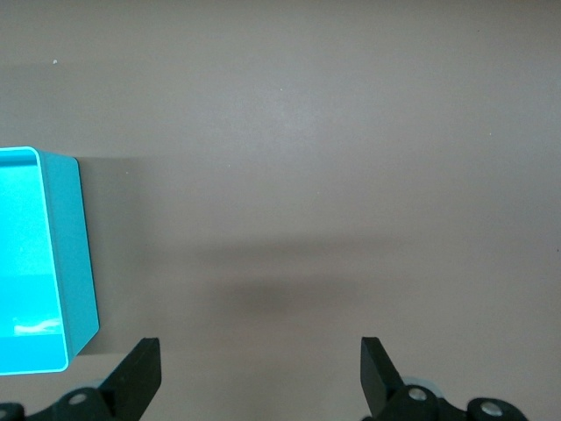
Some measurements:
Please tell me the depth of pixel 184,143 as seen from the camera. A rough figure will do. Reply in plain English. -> By my estimate, pixel 184,143 is 546 mm from the camera.
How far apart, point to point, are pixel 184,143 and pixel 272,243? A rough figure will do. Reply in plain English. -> The distance separating pixel 184,143 and pixel 272,243 is roughly 216 mm.
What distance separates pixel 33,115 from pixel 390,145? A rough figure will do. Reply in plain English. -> Pixel 33,115 and pixel 390,145 are 575 mm apart.
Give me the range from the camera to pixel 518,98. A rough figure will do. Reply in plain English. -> Pixel 518,98 lies at roughly 536 mm from the camera.
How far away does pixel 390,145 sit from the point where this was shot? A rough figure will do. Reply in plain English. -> The range from the camera to pixel 390,145 is 546 mm.
